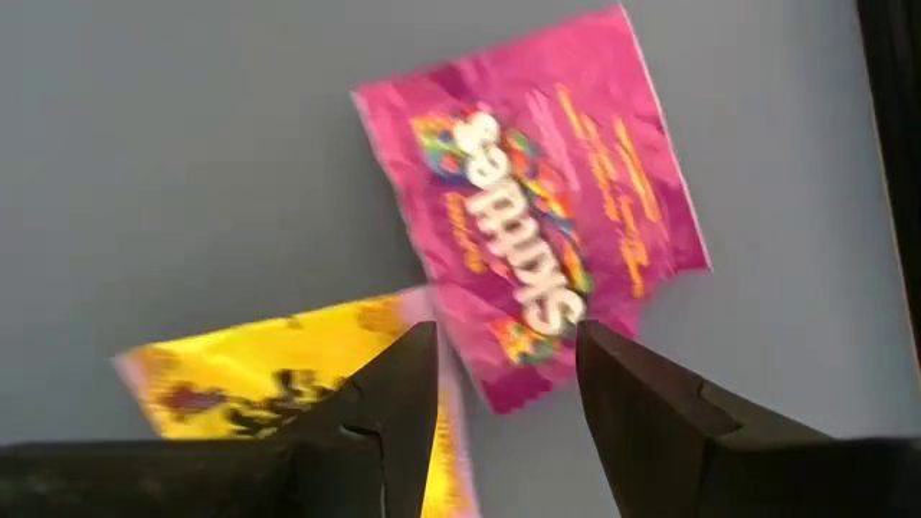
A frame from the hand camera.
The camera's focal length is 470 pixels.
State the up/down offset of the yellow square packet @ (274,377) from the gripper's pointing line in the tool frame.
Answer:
down 0.8 centimetres
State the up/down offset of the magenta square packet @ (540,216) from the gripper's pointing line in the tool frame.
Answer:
up 2.5 centimetres
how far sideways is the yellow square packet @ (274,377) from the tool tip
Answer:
left 5.5 centimetres
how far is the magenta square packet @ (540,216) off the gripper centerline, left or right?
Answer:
right 0.8 centimetres
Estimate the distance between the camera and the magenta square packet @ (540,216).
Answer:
11.6 centimetres
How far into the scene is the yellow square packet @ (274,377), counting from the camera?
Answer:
10.8 centimetres
